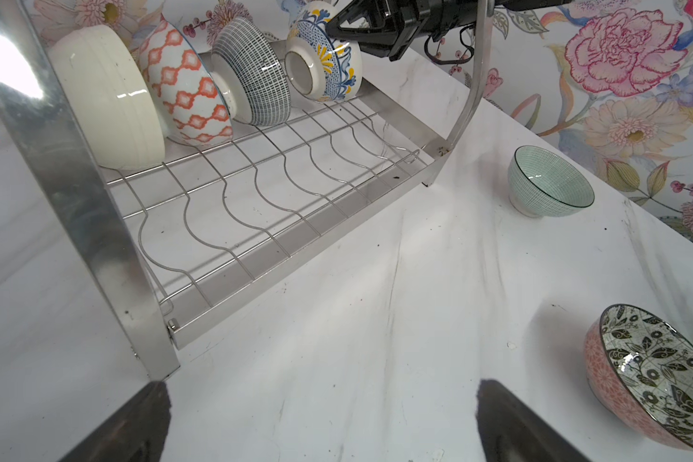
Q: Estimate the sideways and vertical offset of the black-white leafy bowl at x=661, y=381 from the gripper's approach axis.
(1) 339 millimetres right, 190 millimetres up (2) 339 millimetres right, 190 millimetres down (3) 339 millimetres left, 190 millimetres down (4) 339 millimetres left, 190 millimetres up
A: (2)
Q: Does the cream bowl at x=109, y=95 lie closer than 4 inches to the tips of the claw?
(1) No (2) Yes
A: (1)
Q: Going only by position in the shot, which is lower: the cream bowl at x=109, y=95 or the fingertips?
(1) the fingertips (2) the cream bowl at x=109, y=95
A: (1)
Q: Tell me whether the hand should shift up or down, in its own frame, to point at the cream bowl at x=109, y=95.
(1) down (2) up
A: (2)
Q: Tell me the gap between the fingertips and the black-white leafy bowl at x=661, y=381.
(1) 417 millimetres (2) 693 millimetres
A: (1)
